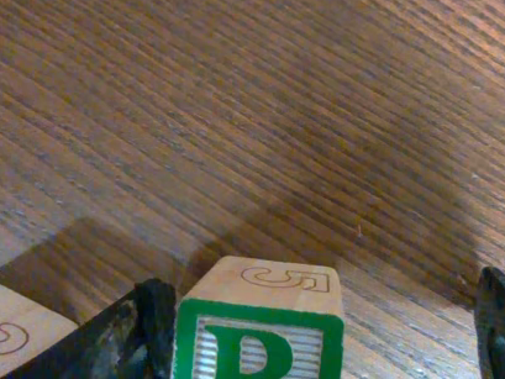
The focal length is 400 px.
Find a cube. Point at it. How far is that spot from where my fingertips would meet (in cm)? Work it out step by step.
Where the fingertips would meet: pixel (308, 299), depth: about 9.5 cm
Cube: pixel (259, 322), depth: about 7.6 cm
Ahead = object depth - fingertip depth = 7.6 - 9.5 = -1.9 cm
Right of the fingertips: about -0.9 cm
Down from the fingertips: about -0.2 cm
Total distance = sqrt(ahead^2 + right^2 + down^2) = sqrt((-1.9)^2 + (-0.9)^2 + (-0.2)^2) = 2.1 cm
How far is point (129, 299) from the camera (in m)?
0.08
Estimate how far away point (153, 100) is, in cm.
11.0
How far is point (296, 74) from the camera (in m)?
0.11
